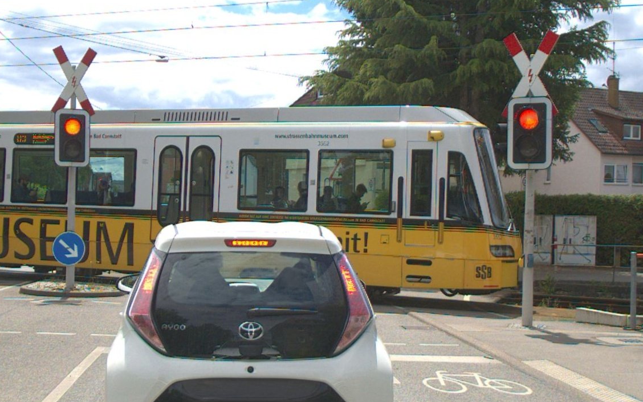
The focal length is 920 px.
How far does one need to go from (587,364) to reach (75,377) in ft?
17.7

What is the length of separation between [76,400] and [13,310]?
23.6 feet

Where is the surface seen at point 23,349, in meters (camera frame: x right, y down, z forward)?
(-3.33, 1.59, 10.06)

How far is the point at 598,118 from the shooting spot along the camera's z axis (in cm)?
6229

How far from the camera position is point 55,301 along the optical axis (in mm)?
16058

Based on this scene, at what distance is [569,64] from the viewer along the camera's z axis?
82.7 feet

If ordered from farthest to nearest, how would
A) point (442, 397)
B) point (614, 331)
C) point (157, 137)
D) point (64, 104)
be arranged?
1. point (157, 137)
2. point (64, 104)
3. point (614, 331)
4. point (442, 397)

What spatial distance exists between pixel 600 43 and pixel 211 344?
75.7ft

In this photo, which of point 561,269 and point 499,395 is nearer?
point 499,395

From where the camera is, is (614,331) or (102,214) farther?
(102,214)

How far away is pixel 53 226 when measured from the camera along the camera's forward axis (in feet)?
65.0

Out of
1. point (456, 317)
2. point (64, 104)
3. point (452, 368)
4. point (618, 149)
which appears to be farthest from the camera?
point (618, 149)

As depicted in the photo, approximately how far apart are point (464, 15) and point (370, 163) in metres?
12.2

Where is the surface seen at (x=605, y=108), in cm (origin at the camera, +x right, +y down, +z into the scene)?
(1899, -589, 6354)

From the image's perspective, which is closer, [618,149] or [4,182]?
[4,182]

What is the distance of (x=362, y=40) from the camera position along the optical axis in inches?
1128

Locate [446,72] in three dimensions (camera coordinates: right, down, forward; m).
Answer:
(3.78, -3.75, 28.57)

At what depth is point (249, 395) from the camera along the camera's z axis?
5060 millimetres

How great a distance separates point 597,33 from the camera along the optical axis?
26008mm

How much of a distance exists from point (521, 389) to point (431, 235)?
8954 mm

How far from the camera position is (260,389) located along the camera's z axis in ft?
16.2

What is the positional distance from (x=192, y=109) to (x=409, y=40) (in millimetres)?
8530

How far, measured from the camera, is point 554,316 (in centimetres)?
1685
